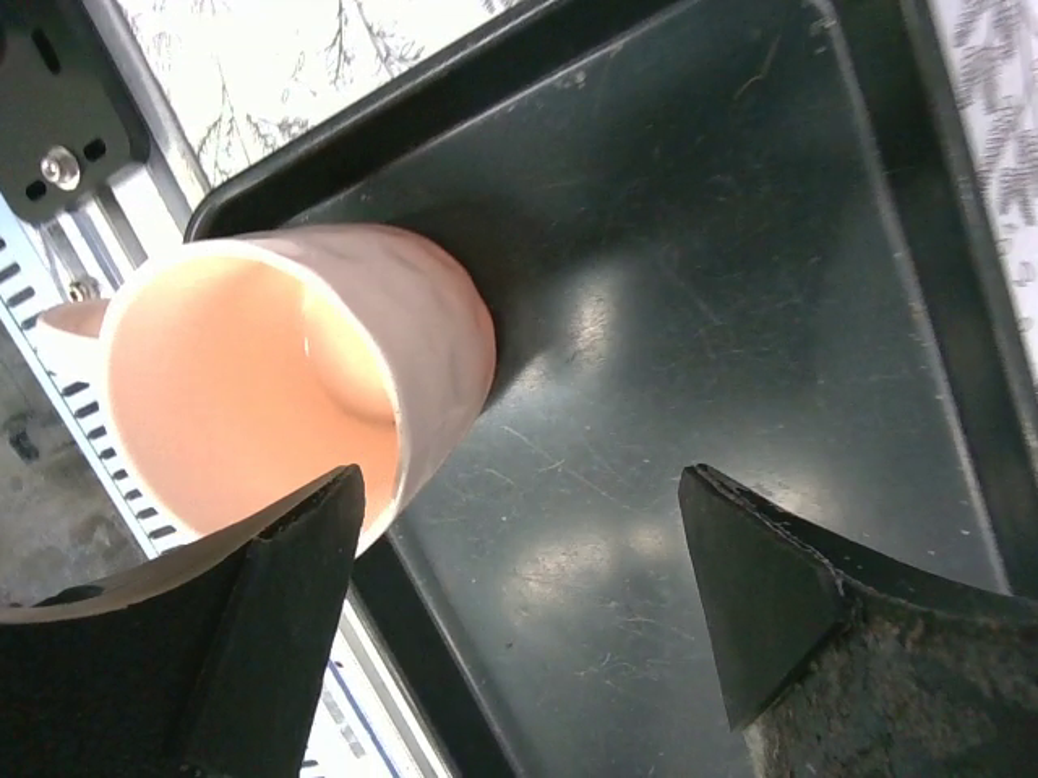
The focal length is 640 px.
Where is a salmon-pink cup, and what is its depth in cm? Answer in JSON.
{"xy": [253, 363], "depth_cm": 20.9}
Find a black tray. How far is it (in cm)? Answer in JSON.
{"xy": [707, 206], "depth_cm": 19.7}
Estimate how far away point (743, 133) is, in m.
0.188
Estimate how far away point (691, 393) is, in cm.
21.7
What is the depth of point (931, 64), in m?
0.155
